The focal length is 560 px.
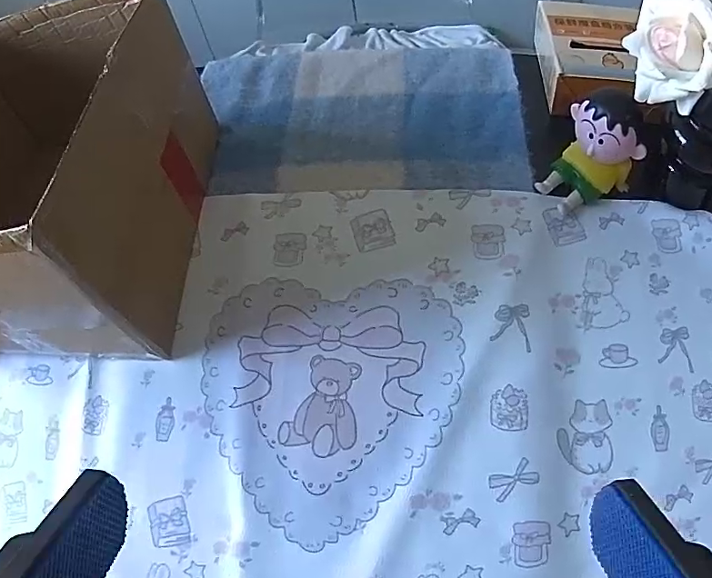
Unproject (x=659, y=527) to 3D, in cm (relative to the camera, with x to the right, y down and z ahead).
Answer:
(5.8, 4.5, 8.9)

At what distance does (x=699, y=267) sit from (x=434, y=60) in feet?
1.263

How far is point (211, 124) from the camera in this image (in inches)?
23.23

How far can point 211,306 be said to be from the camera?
51.6cm

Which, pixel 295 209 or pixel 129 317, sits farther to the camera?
pixel 295 209

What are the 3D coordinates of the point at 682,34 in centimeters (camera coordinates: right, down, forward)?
(24.3, -19.5, 33.7)

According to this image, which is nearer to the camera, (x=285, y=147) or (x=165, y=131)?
(x=165, y=131)

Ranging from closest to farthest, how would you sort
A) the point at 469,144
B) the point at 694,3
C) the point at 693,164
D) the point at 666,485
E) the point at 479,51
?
the point at 694,3, the point at 666,485, the point at 693,164, the point at 469,144, the point at 479,51

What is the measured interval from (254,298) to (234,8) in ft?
3.832

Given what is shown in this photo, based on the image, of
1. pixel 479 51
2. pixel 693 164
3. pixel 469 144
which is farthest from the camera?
pixel 479 51

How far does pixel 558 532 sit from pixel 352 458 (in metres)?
0.178

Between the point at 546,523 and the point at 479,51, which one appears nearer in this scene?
the point at 546,523

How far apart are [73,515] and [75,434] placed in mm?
451

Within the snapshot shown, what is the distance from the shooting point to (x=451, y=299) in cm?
49.1

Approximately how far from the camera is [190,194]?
0.538 meters

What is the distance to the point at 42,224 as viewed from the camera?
31.0 centimetres

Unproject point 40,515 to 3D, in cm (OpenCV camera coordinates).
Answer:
(-30.4, 21.4, 44.4)

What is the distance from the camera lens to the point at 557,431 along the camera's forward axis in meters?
0.429

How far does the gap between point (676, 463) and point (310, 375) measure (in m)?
0.328

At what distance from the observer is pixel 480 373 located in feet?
1.495

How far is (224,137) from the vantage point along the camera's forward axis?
24.24 inches

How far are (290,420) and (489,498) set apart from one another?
0.176 metres

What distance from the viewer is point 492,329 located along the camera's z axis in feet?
1.548
